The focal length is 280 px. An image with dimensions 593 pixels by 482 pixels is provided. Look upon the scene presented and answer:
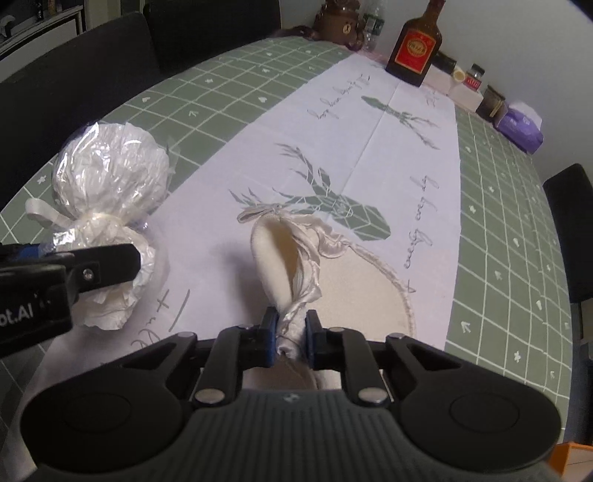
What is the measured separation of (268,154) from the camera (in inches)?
11.76

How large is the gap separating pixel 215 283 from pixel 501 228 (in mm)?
398

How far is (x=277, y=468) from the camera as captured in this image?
0.036 meters

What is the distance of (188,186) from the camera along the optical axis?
0.832ft

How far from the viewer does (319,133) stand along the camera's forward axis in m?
0.339

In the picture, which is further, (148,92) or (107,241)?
(148,92)

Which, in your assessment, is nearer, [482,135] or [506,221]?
[506,221]

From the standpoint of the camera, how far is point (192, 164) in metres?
0.269

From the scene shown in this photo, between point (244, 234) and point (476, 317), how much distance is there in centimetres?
25.3

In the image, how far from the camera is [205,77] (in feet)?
1.218

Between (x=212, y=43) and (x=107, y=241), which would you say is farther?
(x=212, y=43)

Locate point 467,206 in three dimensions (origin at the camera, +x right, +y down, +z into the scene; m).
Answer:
(0.246, -0.062, 0.334)

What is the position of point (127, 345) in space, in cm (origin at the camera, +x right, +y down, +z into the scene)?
(-12.3, 7.0, 17.1)

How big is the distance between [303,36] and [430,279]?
0.692 metres

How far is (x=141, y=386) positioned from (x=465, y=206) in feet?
1.332

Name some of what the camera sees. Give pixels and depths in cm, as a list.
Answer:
- green grid tablecloth [500,223]: 34.0 cm
- cream pouch [282,256]: 15.3 cm

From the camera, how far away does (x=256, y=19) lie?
49.0cm

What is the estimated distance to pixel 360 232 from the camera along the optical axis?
267 mm
